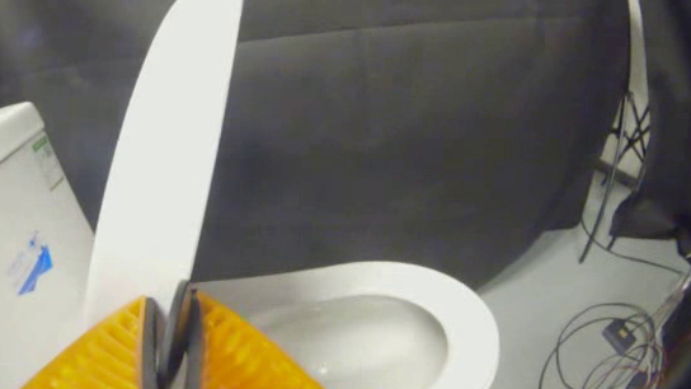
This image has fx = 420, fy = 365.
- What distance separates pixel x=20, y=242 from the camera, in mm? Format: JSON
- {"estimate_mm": 288}
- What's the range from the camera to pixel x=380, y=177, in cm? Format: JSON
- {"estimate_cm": 71.9}
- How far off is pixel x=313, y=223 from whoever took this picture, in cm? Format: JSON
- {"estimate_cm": 74.6}
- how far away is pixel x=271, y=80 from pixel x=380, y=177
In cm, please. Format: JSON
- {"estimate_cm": 26.1}
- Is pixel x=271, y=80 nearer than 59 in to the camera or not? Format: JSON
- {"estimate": true}
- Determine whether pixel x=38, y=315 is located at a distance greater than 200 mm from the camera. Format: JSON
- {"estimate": true}
